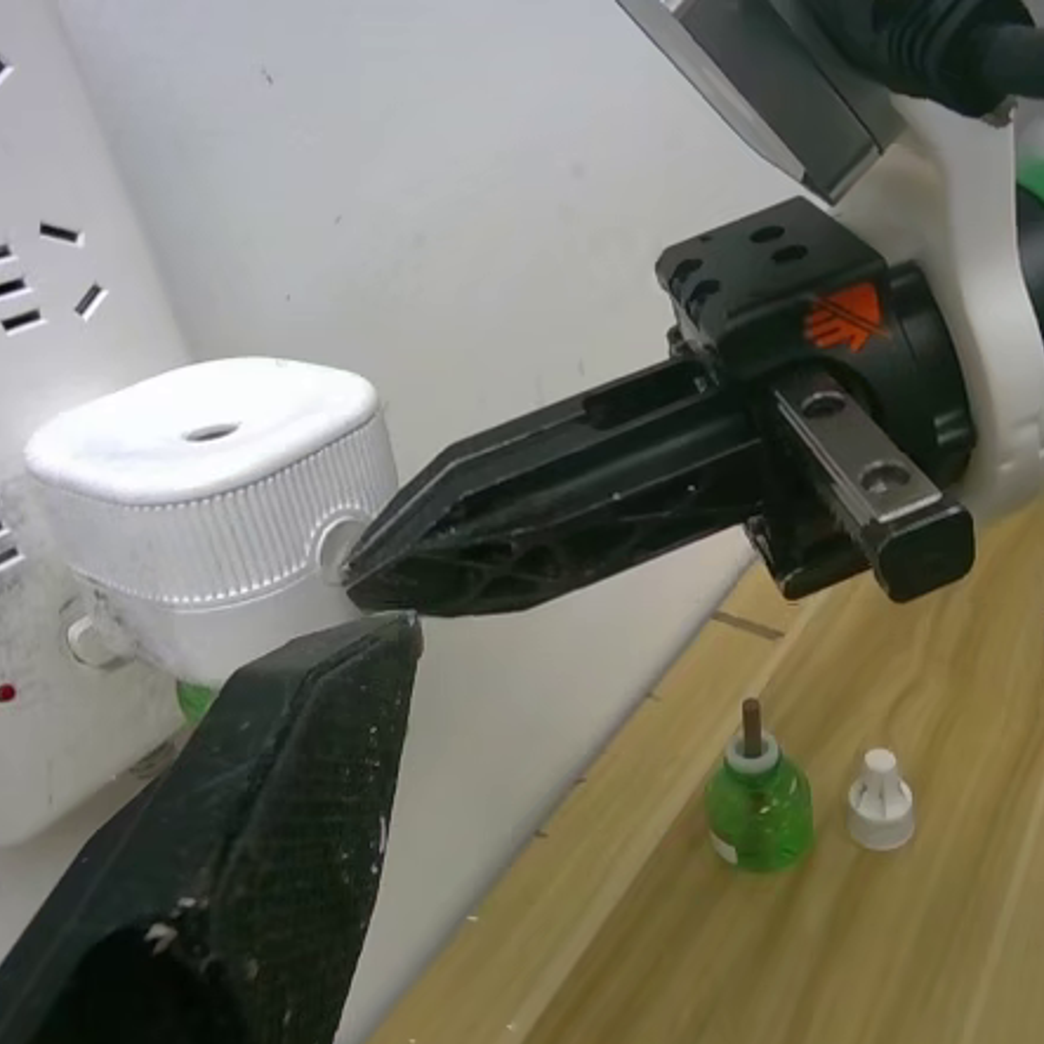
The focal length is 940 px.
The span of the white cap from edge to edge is 2.7 cm.
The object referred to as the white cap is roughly 4.4 cm long.
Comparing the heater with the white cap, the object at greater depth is the white cap.
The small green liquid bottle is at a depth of 38.5 cm.
